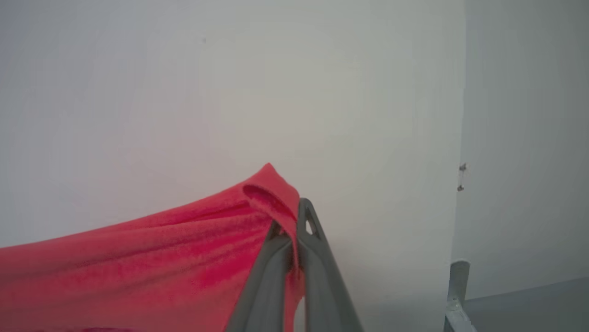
- I want to know how far the spot at pixel <297, 13> is from the camera.
A. 10.8 cm B. 19.5 cm
- B.
- Distance, the spot at pixel <395, 68> to the spot at pixel <493, 30>?
A. 20.2 cm B. 41.1 cm C. 9.9 cm
- C.
- Measure how far the spot at pixel <419, 75> and the spot at pixel <214, 25> are from each other.
A. 52.7 cm B. 19.9 cm C. 85.7 cm D. 32.4 cm
- B.
- How far is it from the spot at pixel <458, 33> over to the spot at pixel <433, 16> in cm?
- 3.0 cm
- How far does the camera sit from the spot at pixel <458, 33>?
A. 11.7 cm B. 20.1 cm
- B.
